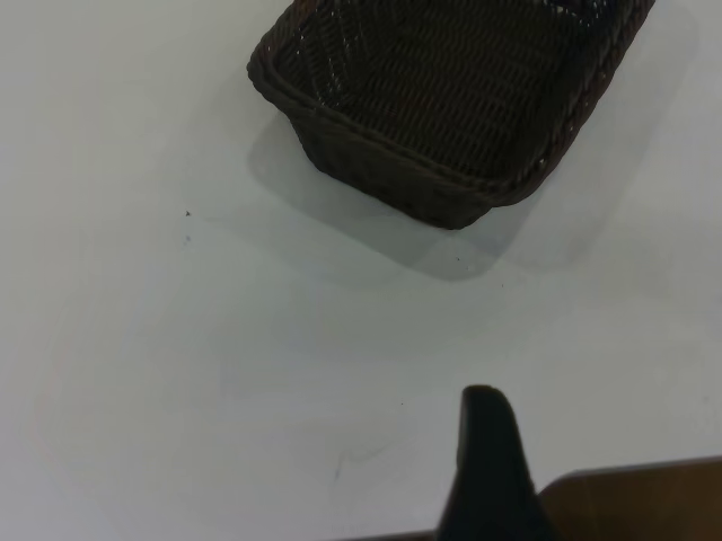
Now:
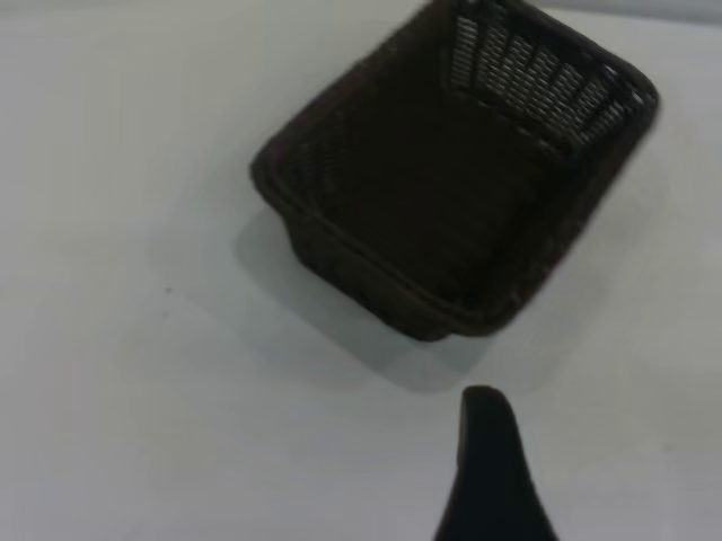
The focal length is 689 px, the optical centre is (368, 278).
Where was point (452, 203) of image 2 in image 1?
[468, 85]
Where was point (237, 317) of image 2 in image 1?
[261, 230]
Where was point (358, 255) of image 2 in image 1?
[370, 141]
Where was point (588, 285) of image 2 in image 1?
[622, 152]
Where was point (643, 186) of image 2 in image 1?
[672, 42]
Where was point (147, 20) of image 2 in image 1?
out of view
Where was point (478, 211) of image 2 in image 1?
[497, 89]
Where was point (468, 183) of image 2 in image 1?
[483, 61]
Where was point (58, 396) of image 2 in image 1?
[96, 325]
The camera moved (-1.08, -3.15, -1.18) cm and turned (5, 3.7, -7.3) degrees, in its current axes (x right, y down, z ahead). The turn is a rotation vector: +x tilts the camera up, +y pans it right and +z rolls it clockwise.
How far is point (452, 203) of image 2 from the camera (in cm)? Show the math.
Same point in image 1: (468, 85)
Lens distortion: small
Without the rotation = (468, 85) rotated by (-5, -3.7, 7.3) degrees = (441, 161)
Shift in y = 161 - 203 = -42 px
Pixels from centre = 161 - 278 = -117 px
Depth = (focal length · move down - pixels from centre · move ahead) / shift = (689 · (-3.15) - (-117) · (-1.18)) / (-42) = (-2170.35 - 138.06) / (-42) = -2308.41 / (-42) = 55.0 cm
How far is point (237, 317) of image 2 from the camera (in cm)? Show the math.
Same point in image 1: (261, 230)
Lens distortion: small
Without the rotation = (261, 230) rotated by (-5, -3.7, 7.3) degrees = (219, 274)
Shift in y = 274 - 317 = -43 px
Pixels from centre = 274 - 278 = -4 px
Depth = (focal length · move down - pixels from centre · move ahead) / shift = (689 · (-3.15) - (-4) · (-1.18)) / (-43) = (-2170.35 - 4.72) / (-43) = -2175.07 / (-43) = 50.6 cm
